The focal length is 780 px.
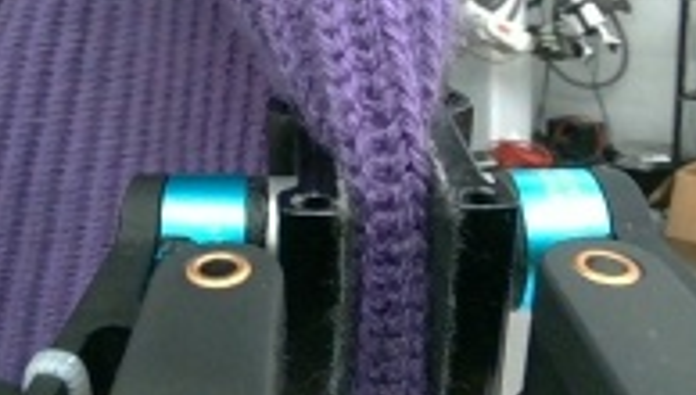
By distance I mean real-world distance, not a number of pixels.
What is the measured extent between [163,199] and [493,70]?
293.6 centimetres

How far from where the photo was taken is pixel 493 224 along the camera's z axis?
8.5 cm

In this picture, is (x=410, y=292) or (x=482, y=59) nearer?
(x=410, y=292)

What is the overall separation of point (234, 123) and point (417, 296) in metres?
0.058

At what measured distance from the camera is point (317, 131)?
0.095 meters

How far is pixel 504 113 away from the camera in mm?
3051

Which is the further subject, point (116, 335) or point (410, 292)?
point (410, 292)

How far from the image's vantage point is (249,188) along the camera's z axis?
0.091 meters

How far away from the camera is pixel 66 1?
147 mm

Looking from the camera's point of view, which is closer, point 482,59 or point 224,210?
point 224,210

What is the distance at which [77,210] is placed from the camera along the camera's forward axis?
0.146 m

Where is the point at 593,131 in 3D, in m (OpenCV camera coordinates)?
(0.974, -0.272, 3.194)

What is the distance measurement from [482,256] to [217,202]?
30 millimetres

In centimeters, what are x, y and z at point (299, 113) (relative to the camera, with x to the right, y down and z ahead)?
(-0.6, -1.0, 9.6)

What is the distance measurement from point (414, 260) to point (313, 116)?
0.068 ft

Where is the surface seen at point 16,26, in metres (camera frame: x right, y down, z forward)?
(-0.066, -0.033, 0.147)

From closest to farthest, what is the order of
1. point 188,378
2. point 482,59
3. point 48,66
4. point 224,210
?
point 188,378, point 224,210, point 48,66, point 482,59

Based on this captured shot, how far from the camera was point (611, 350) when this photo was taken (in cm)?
6.5

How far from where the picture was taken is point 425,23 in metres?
0.094

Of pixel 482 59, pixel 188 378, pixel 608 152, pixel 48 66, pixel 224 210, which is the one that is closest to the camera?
pixel 188 378

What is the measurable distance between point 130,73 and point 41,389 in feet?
0.303

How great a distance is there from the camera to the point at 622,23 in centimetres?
328.3
